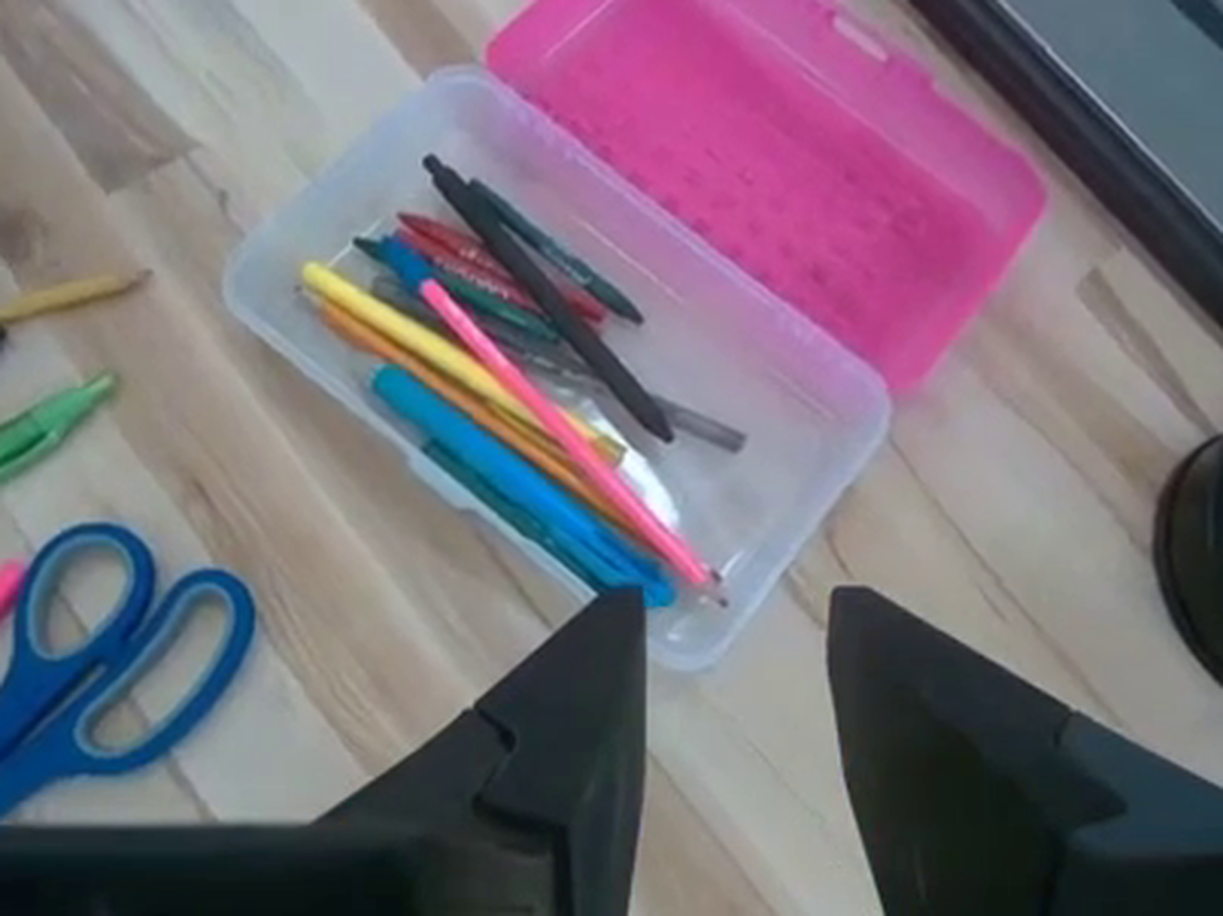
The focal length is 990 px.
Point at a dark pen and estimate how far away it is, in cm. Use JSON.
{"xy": [450, 186], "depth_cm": 37.2}
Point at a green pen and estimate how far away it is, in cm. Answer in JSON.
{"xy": [19, 444], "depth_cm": 33.3}
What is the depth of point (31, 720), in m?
0.306
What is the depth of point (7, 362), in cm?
34.7
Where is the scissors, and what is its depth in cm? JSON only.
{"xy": [25, 747], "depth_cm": 30.4}
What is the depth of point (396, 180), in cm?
37.1
